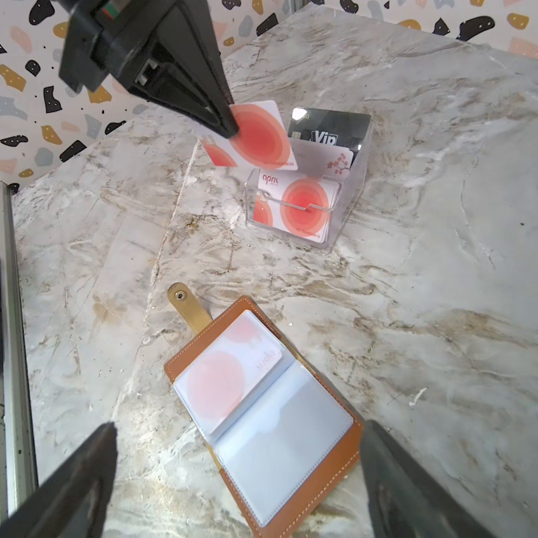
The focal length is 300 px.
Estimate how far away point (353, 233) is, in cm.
31.4
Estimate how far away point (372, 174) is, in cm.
34.7
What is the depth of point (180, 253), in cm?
36.6
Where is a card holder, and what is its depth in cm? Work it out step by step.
Position in the image: (285, 453)
Edges: (214, 461), (313, 369)
Size in the image = √((313 − 214)² + (461 − 369)²) = 135 px
Real size ≈ 10.1 cm
Distance = focal length × real size / size in the image = 300 × 10.1 / 135 = 22.4 cm
